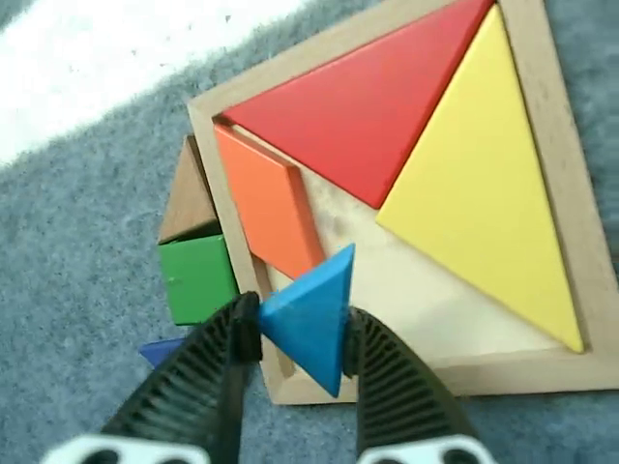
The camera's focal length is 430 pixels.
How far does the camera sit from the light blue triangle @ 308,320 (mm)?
Roughly 110 mm
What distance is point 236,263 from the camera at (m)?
Roughly 0.160 m
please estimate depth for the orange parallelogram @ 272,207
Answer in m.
Roughly 0.149 m
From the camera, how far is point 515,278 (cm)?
Roughly 11.9 cm
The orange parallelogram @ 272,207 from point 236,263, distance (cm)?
Roughly 2.7 cm
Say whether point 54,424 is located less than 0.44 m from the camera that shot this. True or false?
True
